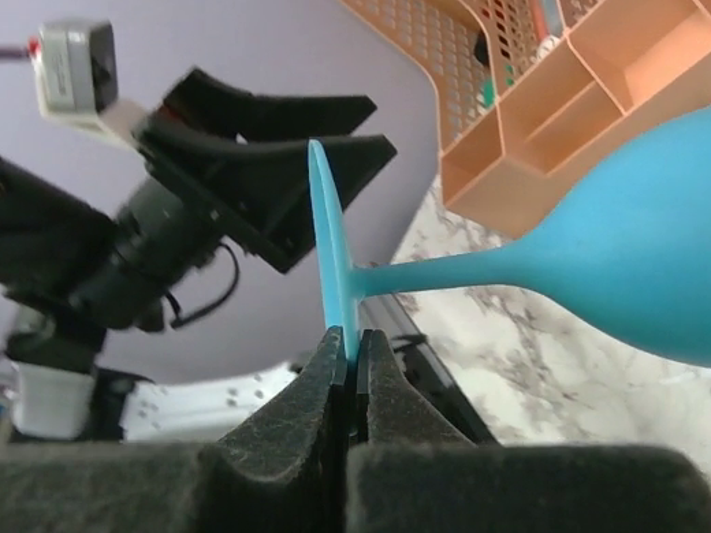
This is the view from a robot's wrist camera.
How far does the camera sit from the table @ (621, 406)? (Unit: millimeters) The distance from the camera to the table @ (621, 406) is 402 mm.
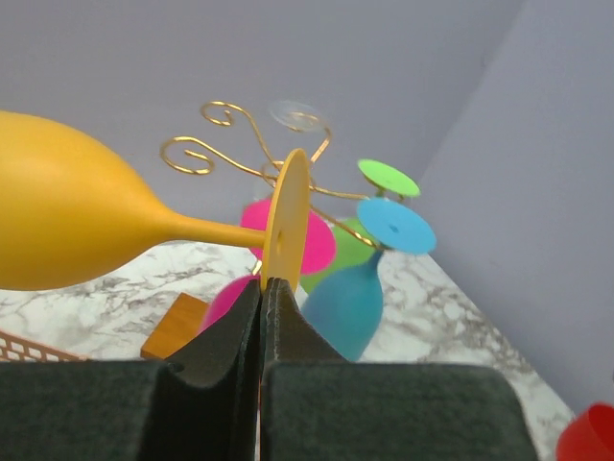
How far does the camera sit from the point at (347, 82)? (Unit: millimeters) The distance from the camera to the point at (347, 82) is 736 mm.
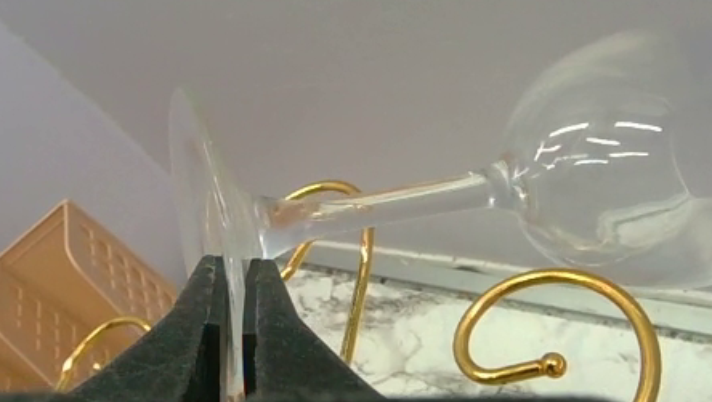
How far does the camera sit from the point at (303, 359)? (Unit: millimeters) The distance from the camera to the point at (303, 359) is 90 mm.
